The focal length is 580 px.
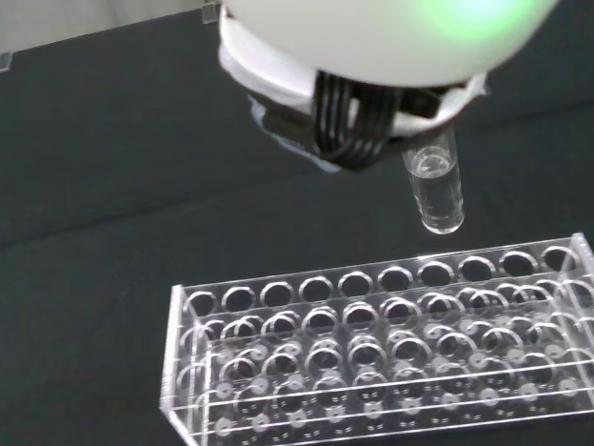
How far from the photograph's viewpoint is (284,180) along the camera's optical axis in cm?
51.3

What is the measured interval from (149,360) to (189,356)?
0.075m

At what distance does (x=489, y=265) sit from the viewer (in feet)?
1.350

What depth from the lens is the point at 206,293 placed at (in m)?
0.363

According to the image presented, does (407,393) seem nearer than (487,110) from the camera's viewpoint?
Yes

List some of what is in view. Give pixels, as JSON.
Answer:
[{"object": "clear plastic test tube rack", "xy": [388, 352]}]

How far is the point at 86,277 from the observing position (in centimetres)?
47.3

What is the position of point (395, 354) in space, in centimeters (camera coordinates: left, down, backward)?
(-6.5, 8.7, -38.4)

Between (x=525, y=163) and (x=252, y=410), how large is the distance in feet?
0.977

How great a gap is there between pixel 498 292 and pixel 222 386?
0.198 m

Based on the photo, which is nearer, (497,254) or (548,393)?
(548,393)

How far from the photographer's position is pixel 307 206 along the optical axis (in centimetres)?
48.9

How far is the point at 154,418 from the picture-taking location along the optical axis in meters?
0.386

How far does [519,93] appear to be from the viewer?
0.542 m

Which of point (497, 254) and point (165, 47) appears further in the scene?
point (165, 47)

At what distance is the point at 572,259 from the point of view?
1.206 ft

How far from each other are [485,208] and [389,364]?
6.24 inches

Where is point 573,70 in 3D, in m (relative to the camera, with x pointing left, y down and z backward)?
(-0.260, -0.143, -0.552)
